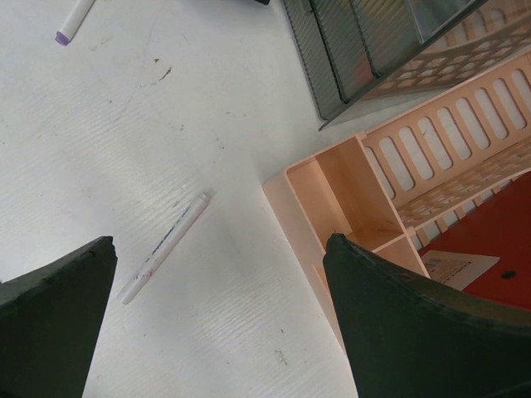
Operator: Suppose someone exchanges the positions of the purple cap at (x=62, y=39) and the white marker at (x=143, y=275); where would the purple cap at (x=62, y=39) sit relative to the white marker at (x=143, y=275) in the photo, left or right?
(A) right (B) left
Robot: A
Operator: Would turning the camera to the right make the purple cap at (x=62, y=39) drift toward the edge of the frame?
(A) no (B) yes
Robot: B
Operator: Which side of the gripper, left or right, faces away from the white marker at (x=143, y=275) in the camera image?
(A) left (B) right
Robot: B
